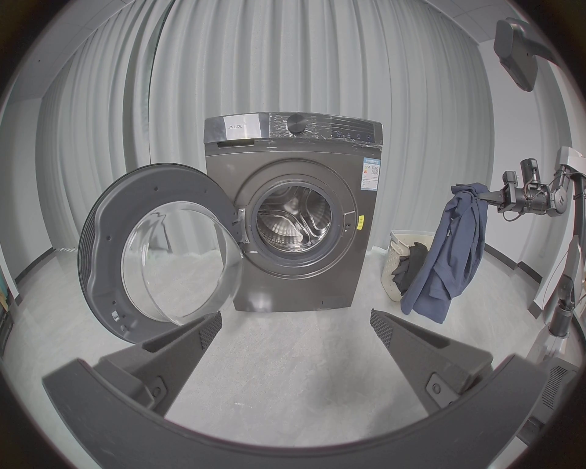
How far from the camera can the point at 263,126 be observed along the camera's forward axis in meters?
0.42

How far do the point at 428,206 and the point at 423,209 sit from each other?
0.05m

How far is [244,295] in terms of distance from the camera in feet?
2.24

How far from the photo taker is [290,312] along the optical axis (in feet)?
2.47

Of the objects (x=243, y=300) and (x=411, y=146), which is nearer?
(x=243, y=300)

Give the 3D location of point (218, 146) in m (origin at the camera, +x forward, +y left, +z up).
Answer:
(0.437, 0.235, 0.276)

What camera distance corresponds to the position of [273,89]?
79.2cm

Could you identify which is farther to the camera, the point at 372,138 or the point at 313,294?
the point at 313,294

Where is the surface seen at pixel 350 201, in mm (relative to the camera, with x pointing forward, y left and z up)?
(536, -204, 115)

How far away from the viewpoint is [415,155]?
1.01 meters

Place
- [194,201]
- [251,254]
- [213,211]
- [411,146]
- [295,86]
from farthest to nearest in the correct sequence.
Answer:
[411,146] > [295,86] > [251,254] > [213,211] > [194,201]

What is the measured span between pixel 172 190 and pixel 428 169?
5.604ft

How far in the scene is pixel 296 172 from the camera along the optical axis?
0.49 m

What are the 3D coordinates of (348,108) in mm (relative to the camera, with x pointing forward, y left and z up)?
(870, -374, 849)

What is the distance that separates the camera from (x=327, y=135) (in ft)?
1.42

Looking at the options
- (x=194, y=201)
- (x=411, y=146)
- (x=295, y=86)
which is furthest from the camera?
(x=411, y=146)

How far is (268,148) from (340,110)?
2.777 ft

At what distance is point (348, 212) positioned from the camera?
1.819 ft

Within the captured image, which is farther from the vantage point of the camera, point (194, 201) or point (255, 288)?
point (255, 288)

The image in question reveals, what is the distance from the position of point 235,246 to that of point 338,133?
45.5 centimetres

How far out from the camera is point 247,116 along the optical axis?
408 mm

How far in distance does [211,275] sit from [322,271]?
76.3 centimetres

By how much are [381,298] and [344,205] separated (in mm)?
644
